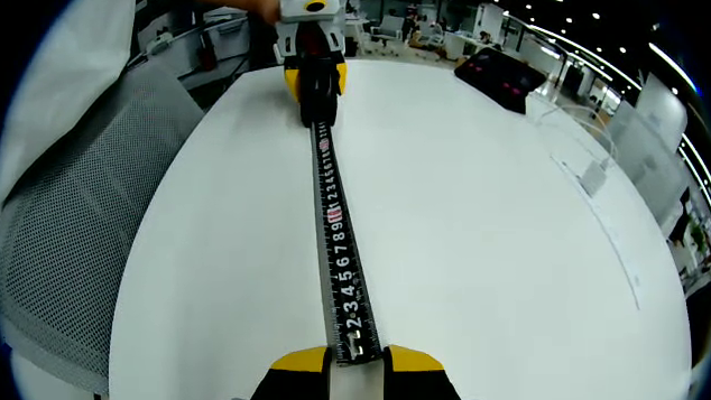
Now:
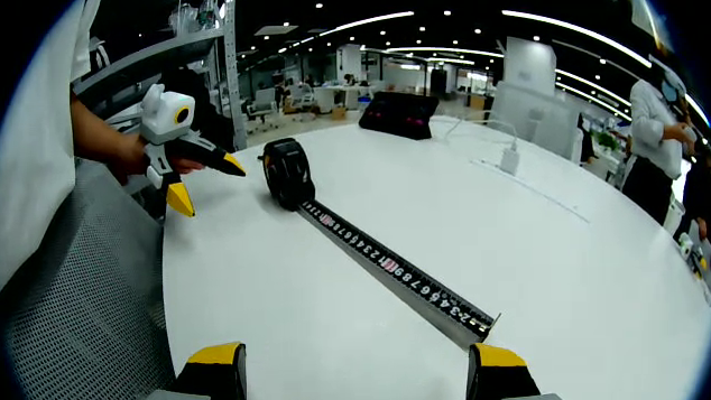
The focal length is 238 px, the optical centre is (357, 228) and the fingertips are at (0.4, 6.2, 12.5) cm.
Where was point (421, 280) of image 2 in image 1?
[347, 248]
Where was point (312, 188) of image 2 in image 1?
[333, 107]
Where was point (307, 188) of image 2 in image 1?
[329, 106]
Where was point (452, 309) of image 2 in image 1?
[349, 303]
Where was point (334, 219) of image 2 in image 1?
[330, 146]
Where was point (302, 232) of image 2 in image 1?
[298, 150]
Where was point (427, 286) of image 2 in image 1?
[348, 258]
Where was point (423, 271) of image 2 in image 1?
[357, 241]
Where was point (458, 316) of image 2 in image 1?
[348, 315]
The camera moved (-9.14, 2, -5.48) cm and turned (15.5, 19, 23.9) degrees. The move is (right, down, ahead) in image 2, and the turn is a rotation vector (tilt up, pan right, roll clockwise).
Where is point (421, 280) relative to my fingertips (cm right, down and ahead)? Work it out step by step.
Same point in image 1: (347, 248)
Lens distortion: small
With the camera's turn undone = (347, 248) rotated by (-15.5, -19, -23.9) degrees = (287, 339)
Shift in x = 287 − 421 = -134 px
Pixels from centre = 287 − 357 = -70 px
Depth = (focal length × move right − pixels from centre × move ahead) ÷ shift = (238 × (-9.14) − (-70) × (-5.48)) ÷ (-134) = (-2175.32 − 383.6) ÷ (-134) = -2558.92 ÷ (-134) = 19.1 cm
Right of the camera ≈ 5.3 cm
Down from the camera ≈ 4.4 cm
Offset = (right, down, depth) − fingertips = (5.3, 4.4, 19.1) − (0.4, 6.2, 12.5) = (4.9, -1.8, 6.6) cm
Would the fingertips close on that exact spot? no
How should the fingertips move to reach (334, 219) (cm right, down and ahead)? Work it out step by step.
Same point in image 1: (330, 146)
Lens distortion: small
With the camera's turn undone = (330, 146) rotated by (-15.5, -19, -23.9) degrees = (228, 243)
Shift in x = 228 − 334 = -106 px
Pixels from centre = 228 − 357 = -129 px
Depth = (focal length × move right − pixels from centre × move ahead) ÷ shift = (238 × (-9.14) − (-129) × (-5.48)) ÷ (-106) = (-2175.32 − 706.92) ÷ (-106) = -2882.24 ÷ (-106) = 27.2 cm
Right of the camera = (x − centre x) × depth ÷ focal length = (334 − 357) × 27.2 ÷ 238 = -2.6 cm
Down from the camera = (y − centre y) × depth ÷ focal length = (219 − 228) × 27.2 ÷ 238 = -1.0 cm
Offset = (right, down, depth) − fingertips = (-2.6, -1.0, 27.2) − (0.4, 6.2, 12.5) = (-3.0, -7.2, 14.7) cm
Would the fingertips close on that exact spot? no
